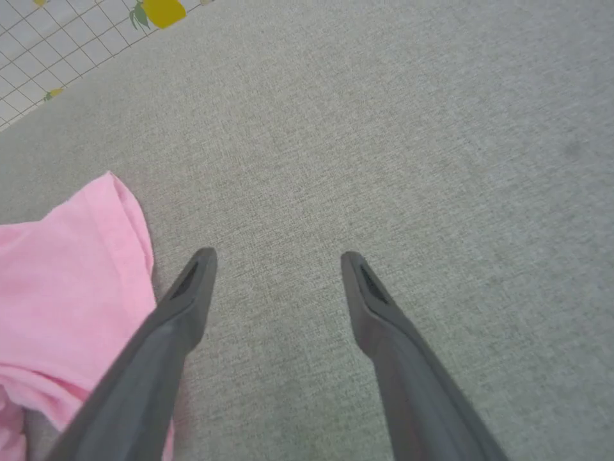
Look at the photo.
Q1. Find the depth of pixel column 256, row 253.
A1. 14.6 centimeters

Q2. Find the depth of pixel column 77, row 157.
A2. 21.0 centimeters

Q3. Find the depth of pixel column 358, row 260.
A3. 10.3 centimeters

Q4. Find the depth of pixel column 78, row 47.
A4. 63.6 centimeters

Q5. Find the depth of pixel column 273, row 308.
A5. 13.5 centimeters

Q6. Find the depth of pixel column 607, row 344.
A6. 11.3 centimeters

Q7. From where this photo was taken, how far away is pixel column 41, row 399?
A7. 11.2 centimeters

